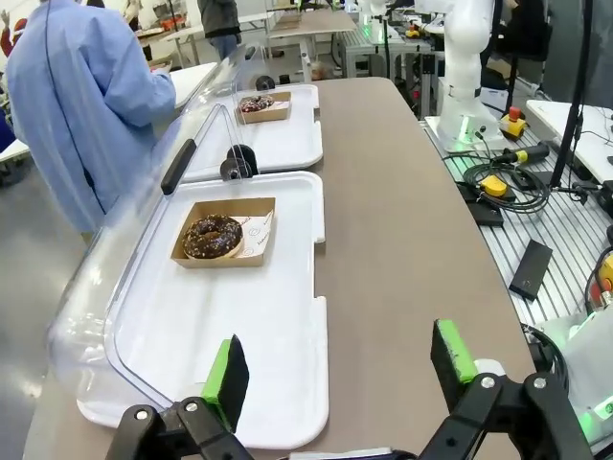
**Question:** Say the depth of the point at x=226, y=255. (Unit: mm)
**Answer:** 484 mm

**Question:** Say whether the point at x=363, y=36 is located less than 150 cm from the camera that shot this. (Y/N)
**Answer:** N

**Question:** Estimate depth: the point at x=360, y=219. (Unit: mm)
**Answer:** 546 mm

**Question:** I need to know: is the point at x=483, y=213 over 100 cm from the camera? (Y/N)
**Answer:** N

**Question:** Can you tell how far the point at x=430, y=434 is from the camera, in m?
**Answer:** 0.297 m

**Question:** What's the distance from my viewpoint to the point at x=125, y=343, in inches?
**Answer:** 15.8 in

